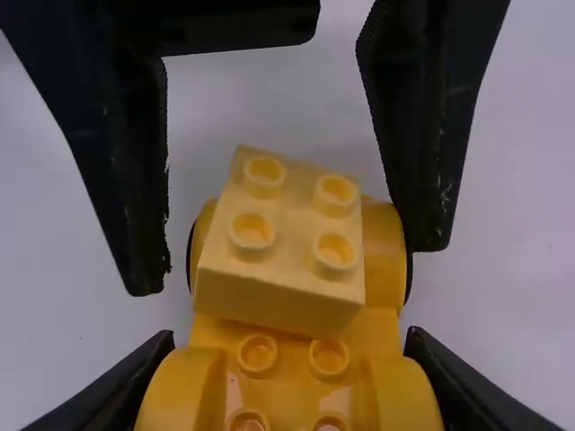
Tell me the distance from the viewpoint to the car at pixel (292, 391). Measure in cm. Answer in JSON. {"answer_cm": 7.2}
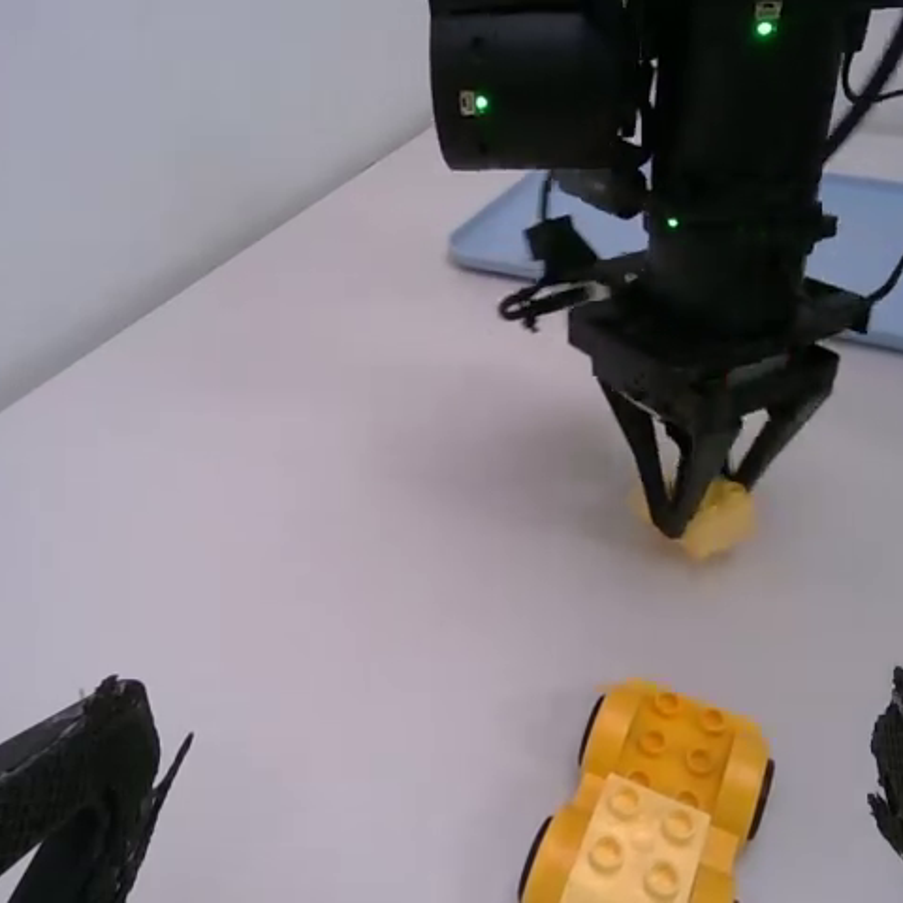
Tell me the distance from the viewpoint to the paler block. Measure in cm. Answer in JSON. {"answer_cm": 20.6}
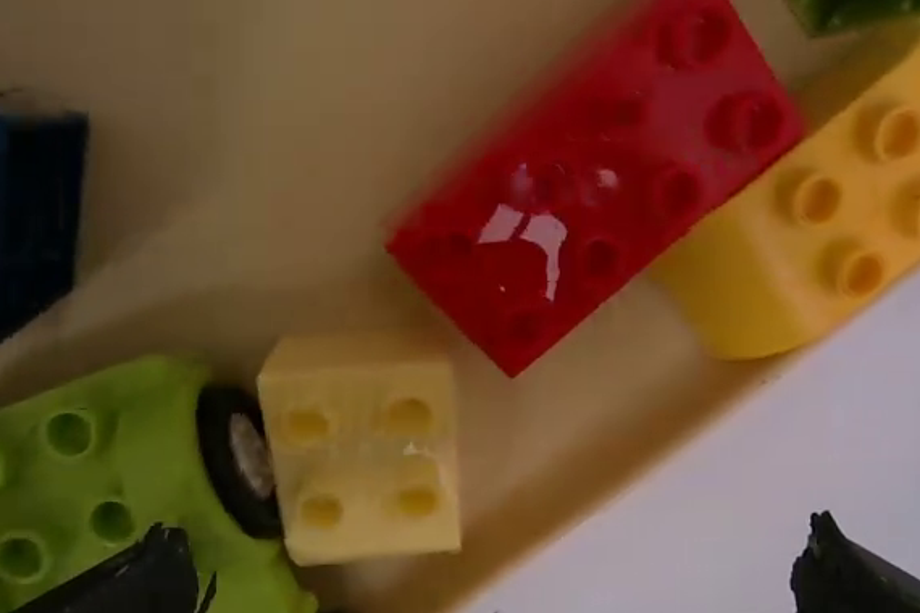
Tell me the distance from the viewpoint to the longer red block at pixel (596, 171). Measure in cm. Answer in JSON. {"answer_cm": 9.9}
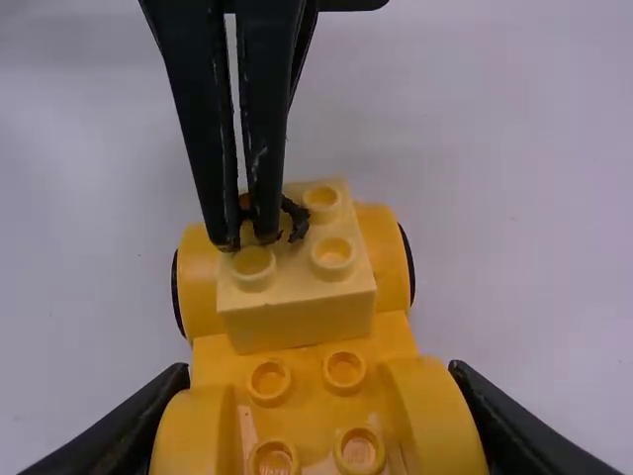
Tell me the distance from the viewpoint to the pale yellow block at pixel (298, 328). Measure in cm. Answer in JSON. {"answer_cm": 8.5}
